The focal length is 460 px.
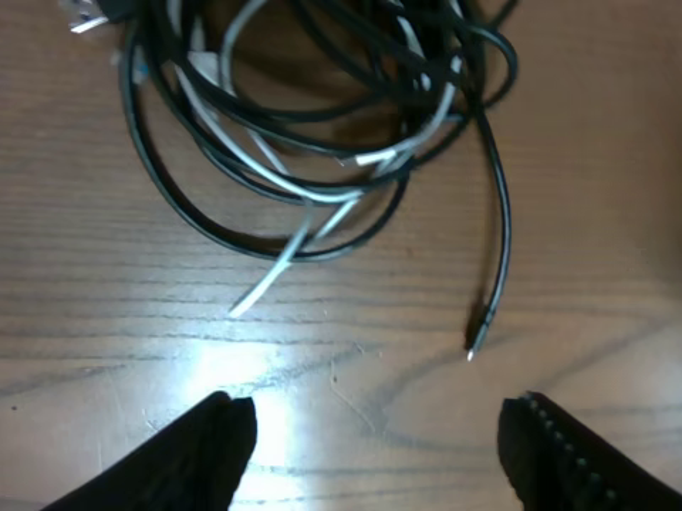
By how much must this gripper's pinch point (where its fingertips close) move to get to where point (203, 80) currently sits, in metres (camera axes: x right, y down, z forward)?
(-0.054, -0.095, 0.069)

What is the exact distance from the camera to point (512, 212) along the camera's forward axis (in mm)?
231

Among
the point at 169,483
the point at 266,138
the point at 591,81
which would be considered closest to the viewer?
the point at 169,483

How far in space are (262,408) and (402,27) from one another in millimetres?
185

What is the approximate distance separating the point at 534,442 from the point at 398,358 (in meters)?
0.156

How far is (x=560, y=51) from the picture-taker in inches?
8.46

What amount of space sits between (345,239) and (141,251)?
0.088 m

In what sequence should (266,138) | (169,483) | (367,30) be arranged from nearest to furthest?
(169,483)
(367,30)
(266,138)

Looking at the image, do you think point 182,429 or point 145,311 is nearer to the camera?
point 182,429

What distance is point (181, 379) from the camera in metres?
0.218

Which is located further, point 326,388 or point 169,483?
point 326,388

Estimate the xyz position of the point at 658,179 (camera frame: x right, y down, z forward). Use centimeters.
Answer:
(17.9, -4.3, 24.4)

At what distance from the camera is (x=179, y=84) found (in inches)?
7.13

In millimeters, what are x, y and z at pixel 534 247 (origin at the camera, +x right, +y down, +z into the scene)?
(104, -4, 238)

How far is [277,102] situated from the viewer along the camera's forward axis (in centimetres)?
19.7

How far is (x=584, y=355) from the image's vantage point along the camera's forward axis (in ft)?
0.863

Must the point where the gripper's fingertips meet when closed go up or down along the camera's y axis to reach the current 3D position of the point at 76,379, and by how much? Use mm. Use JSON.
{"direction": "down", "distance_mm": 20}

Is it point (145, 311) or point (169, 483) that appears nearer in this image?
point (169, 483)

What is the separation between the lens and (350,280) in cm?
22.2

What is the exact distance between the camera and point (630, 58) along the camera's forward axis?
0.223 m

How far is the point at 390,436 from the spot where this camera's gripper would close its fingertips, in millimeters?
167

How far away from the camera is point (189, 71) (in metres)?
0.162

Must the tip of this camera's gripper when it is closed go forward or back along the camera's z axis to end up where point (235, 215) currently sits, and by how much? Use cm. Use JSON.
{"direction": "forward", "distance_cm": 11.0}

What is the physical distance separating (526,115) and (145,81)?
0.559 ft

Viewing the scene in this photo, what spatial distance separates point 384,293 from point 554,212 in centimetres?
10.1

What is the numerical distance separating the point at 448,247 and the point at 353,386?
0.282 ft

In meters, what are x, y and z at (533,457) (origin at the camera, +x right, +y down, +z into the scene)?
(0.037, 0.038, 0.084)
